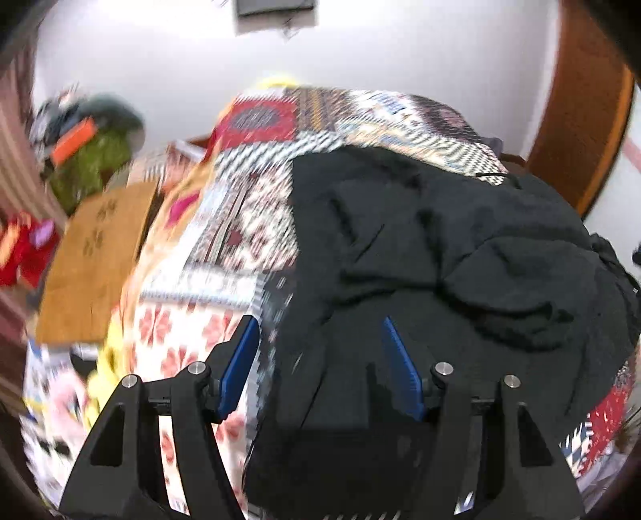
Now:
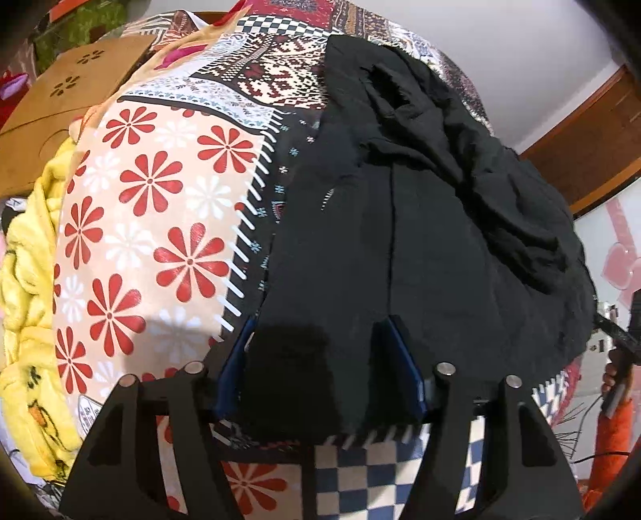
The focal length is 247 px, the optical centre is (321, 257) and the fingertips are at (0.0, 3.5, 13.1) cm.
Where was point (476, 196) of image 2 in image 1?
[451, 294]
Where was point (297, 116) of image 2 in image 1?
[275, 280]
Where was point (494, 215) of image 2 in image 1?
[472, 306]
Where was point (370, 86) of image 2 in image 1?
[330, 218]
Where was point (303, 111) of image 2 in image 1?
[279, 273]
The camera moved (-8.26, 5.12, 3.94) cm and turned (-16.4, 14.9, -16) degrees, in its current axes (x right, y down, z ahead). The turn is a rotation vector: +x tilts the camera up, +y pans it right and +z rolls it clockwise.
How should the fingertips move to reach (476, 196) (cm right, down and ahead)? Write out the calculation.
In image 1: (451, 294)
Lens distortion: too large to triangulate
Estimated depth ≈ 18.1 cm
Right of the camera ≈ 13.8 cm
Down from the camera ≈ -5.4 cm
From the fingertips = (right, down, depth) - fingertips = (13.8, -5.4, 18.1) - (0.0, 3.5, 13.1) = (13.8, -8.9, 5.0) cm
Between the fingers? no
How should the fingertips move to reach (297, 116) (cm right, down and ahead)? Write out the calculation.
In image 1: (275, 280)
Lens distortion: noticeable, but triangulation still works here
With the camera's turn undone = (275, 280) rotated by (16.4, -14.9, 16) degrees = (207, 183)
Shift in x = 207 - 297 = -90 px
Pixels from centre = 207 - 321 = -114 px
Depth = (focal length · move right - pixels from centre · move ahead) / shift = (247 · (-8.26) - (-114) · 3.94) / (-90) = (-2040.22 - (-449.16)) / (-90) = -1591.06 / (-90) = 17.7 cm
Right of the camera ≈ -1.9 cm
Down from the camera ≈ -11.6 cm
From the fingertips = (right, down, depth) - fingertips = (-1.9, -11.6, 17.7) - (0.0, 3.5, 13.1) = (-1.9, -15.1, 4.6) cm
Between the fingers? no
